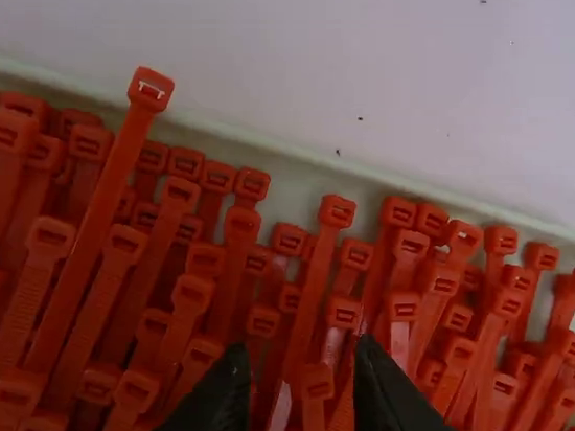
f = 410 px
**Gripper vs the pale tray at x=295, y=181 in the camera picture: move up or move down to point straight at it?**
up

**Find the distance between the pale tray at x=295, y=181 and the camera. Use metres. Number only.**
0.120

